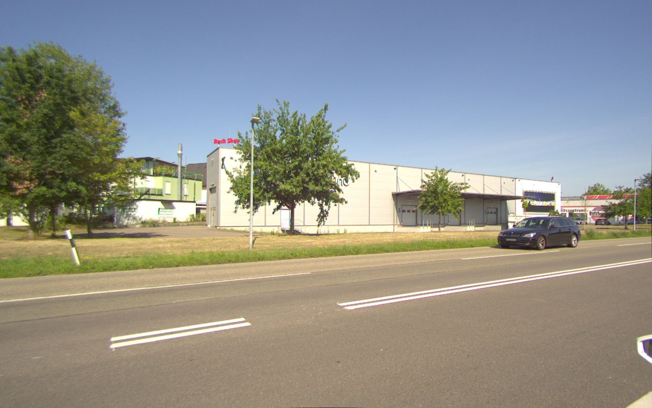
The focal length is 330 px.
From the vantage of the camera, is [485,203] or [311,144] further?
[485,203]

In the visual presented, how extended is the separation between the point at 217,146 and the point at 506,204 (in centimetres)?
5297

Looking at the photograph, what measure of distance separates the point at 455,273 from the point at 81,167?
19872 millimetres

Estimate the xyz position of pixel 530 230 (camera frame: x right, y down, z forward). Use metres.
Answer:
(9.42, 1.07, 15.55)

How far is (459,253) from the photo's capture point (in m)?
12.3

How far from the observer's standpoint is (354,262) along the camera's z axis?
9821 millimetres

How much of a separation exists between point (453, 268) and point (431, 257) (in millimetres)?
2454

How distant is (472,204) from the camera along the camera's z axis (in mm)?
57675

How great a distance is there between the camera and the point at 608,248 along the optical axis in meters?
14.0

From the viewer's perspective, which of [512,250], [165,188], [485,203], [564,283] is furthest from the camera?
[485,203]

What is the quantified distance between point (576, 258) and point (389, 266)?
617 cm

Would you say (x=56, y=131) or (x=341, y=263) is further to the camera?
(x=56, y=131)

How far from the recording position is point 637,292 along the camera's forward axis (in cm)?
622

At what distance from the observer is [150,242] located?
14.5 m

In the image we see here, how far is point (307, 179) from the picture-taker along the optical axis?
1904cm

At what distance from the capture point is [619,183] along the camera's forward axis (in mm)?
46745

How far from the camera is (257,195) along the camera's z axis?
1938 cm

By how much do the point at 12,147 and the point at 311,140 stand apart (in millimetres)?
14154

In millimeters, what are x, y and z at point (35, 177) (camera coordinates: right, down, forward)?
(-13910, -1334, 15857)

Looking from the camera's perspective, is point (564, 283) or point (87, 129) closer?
point (564, 283)

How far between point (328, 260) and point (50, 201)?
2084cm

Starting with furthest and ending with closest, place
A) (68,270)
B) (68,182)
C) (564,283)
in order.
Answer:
(68,182)
(68,270)
(564,283)

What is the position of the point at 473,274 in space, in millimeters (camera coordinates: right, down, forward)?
(3266, 1484, 7538)
